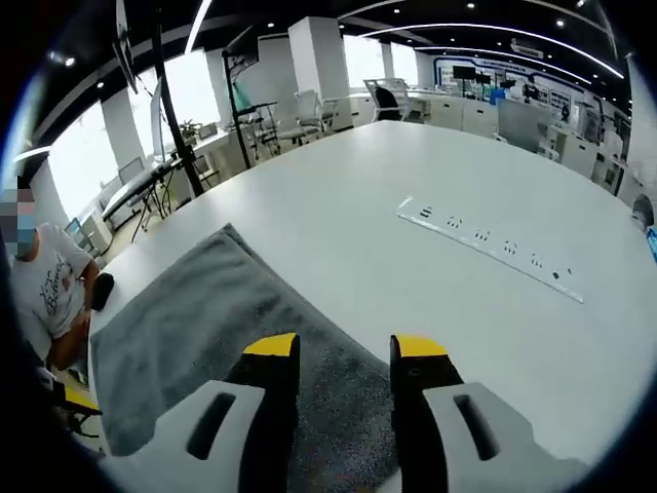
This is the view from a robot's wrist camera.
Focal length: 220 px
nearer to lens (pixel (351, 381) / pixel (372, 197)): pixel (351, 381)
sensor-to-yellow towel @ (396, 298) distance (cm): yellow towel not found
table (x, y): (411, 165)
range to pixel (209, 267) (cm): 25.1
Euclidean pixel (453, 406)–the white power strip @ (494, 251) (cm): 22.2
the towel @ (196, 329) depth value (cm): 17.9
